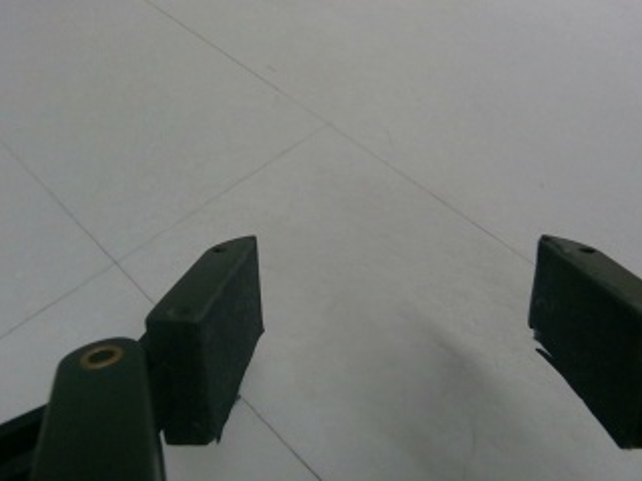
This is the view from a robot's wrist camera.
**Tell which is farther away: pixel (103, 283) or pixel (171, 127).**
Pixel (171, 127)

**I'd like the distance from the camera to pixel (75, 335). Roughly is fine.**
12 centimeters

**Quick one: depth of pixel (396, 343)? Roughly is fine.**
12 centimeters

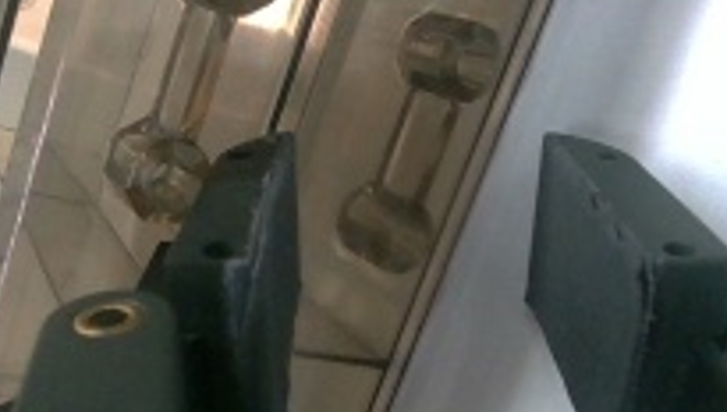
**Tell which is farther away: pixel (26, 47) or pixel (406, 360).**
Pixel (406, 360)

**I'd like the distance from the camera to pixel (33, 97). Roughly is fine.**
9 centimeters

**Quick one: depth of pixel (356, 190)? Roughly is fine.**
11 centimeters

